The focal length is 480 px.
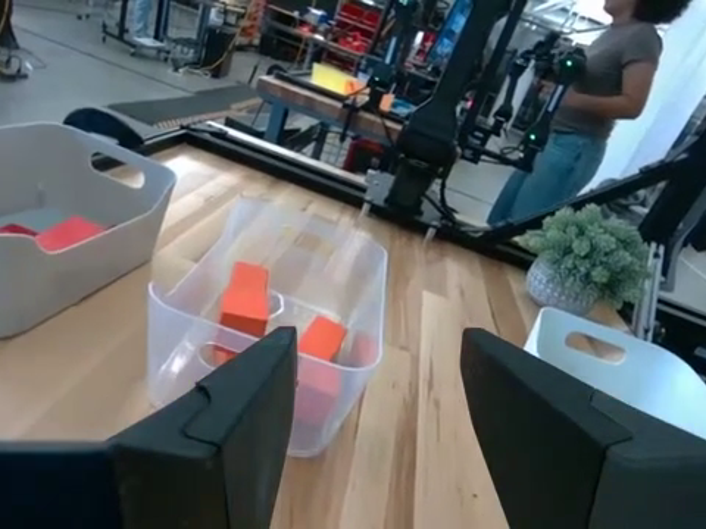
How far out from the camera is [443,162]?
0.69m

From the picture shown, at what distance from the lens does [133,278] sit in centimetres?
39.7

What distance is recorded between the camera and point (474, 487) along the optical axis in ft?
1.05

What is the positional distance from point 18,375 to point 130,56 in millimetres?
4895

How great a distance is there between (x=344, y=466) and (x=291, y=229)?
0.21 meters

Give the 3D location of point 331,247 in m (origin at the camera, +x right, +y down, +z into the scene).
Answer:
(-0.020, -0.015, 0.436)

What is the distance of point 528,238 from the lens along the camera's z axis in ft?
2.09

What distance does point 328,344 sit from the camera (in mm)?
377

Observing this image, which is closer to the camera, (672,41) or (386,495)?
(386,495)

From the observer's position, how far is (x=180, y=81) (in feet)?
13.11

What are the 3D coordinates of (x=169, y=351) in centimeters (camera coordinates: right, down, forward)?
(-10.6, 5.1, 27.2)

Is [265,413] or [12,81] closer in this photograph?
[265,413]

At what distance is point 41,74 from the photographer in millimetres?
3226

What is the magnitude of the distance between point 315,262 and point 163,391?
0.19 meters

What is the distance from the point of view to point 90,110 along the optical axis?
0.60m

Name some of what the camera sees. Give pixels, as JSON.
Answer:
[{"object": "person", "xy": [600, 74]}]

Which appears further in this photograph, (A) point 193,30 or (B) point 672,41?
(A) point 193,30

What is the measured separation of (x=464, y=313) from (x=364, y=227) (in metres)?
0.21
